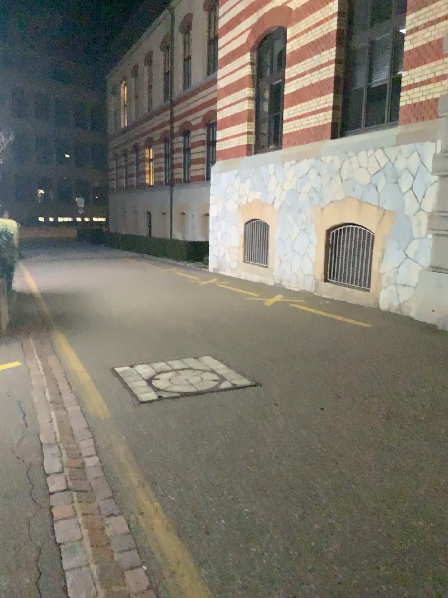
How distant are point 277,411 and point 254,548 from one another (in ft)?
5.38

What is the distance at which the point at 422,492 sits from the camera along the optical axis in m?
2.69

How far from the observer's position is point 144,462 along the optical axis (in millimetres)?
3043

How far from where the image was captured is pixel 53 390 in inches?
167

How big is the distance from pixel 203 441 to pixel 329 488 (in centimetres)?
93

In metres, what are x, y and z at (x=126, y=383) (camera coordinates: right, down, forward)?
(-0.87, 0.81, 4.47)

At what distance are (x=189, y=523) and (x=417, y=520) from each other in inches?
44.2

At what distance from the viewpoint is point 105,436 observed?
3389 mm

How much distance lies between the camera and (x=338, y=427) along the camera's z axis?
139 inches

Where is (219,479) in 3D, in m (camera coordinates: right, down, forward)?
(-0.02, 1.07, 2.85)

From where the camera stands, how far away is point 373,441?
330cm

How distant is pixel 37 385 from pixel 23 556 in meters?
2.34

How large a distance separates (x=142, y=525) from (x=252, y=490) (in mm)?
635

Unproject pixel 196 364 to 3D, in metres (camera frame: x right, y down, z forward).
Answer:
(-0.27, 0.72, 4.99)

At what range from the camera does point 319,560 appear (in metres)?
2.16

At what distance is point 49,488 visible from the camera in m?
2.69

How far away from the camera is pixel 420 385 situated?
170 inches
